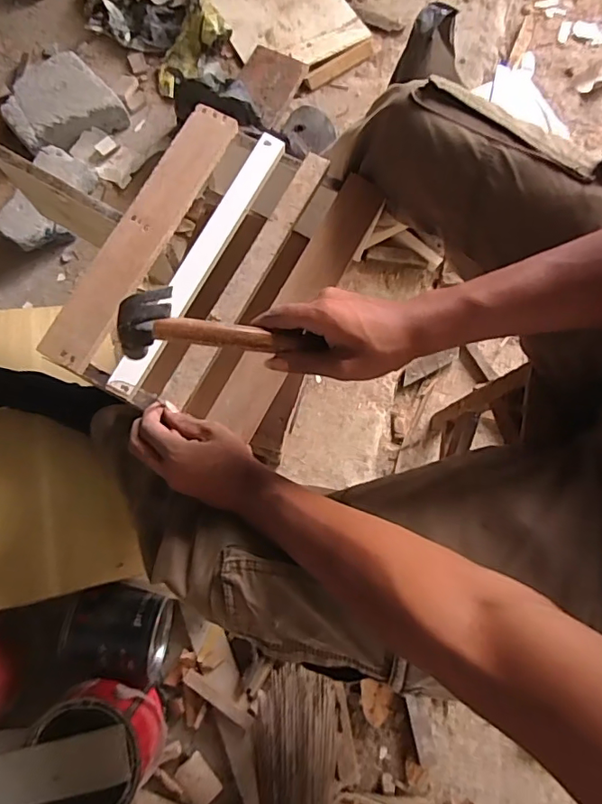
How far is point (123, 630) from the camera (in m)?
0.71
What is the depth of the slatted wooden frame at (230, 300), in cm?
57.3
